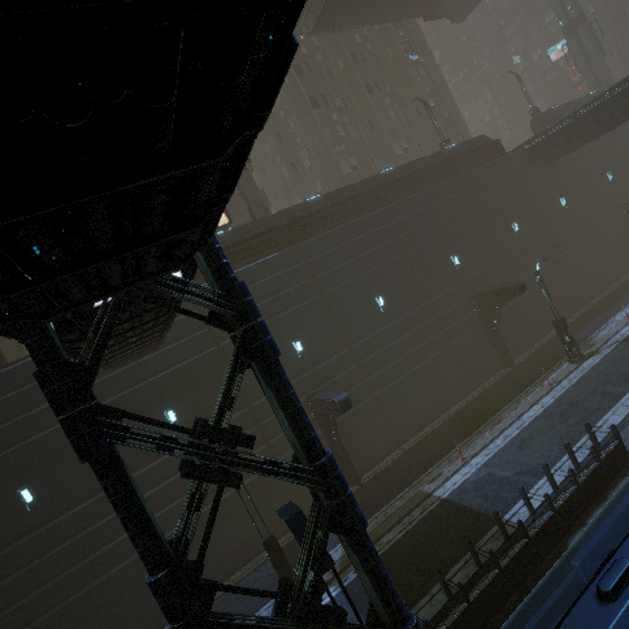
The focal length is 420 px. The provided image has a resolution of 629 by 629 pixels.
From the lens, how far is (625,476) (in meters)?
12.3

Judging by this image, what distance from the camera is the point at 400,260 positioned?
23.7 meters

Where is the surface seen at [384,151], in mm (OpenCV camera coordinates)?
(6372, -14810, 37693)

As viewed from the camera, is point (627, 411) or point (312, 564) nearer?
point (312, 564)

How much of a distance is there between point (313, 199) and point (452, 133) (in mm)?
24588

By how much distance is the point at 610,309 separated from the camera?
85.2 feet

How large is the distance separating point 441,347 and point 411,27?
121 ft

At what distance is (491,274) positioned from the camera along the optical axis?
26.1 metres

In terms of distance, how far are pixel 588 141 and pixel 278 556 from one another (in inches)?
1155

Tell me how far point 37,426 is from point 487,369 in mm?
23028

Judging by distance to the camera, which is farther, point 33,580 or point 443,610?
point 33,580

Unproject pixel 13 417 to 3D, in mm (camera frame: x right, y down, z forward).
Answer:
(-11424, 3923, 16042)

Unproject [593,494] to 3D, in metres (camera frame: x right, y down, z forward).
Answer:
(8.18, 5.26, 11.97)

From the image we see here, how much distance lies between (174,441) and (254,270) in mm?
15152

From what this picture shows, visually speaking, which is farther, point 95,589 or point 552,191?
point 552,191

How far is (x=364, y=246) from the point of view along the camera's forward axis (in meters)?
22.9

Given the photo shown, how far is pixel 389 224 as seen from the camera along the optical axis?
23774 mm

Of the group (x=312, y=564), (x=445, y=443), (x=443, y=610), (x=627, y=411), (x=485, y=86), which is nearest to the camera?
(x=312, y=564)

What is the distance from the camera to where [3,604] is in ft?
48.8

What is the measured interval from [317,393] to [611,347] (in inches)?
598

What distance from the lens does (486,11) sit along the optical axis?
64991 millimetres

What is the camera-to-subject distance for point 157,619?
16.7 meters

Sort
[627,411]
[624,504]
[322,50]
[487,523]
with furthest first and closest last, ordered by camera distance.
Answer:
[322,50]
[627,411]
[487,523]
[624,504]
